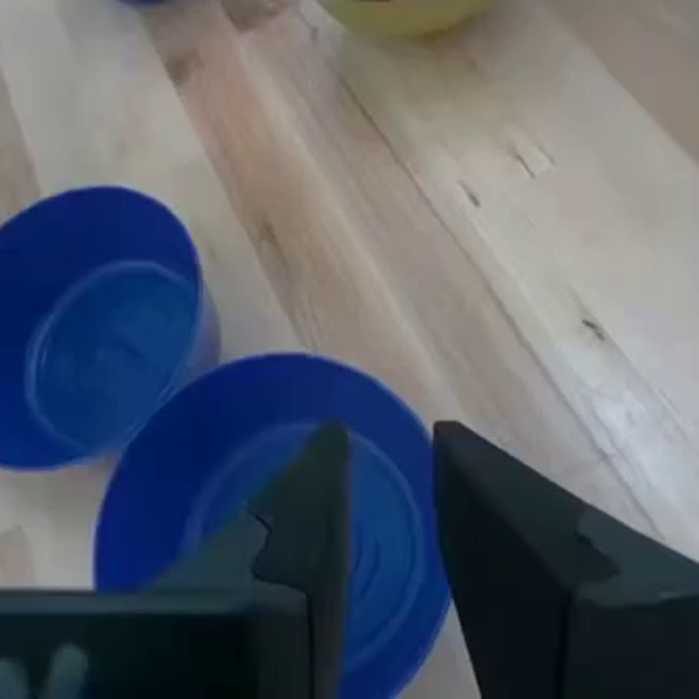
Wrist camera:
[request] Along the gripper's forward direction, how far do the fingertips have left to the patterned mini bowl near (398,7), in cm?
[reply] The along-axis distance from the fingertips to the patterned mini bowl near (398,7) works out to 20.7 cm.
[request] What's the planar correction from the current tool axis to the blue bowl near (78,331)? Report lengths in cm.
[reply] In the tool frame, pointing the fingers straight at the blue bowl near (78,331) calls for a shift of 12.4 cm to the left and 5.5 cm down.
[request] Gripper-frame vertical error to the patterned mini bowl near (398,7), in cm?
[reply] The up/down offset of the patterned mini bowl near (398,7) from the tool axis, in the end effector's frame, is 8.0 cm up.
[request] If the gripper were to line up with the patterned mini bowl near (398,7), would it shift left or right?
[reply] In this image, the patterned mini bowl near (398,7) sits on the gripper's right.
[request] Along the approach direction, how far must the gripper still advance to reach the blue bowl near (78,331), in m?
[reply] The gripper's remaining advance to be level with the blue bowl near (78,331) is 0.193 m.
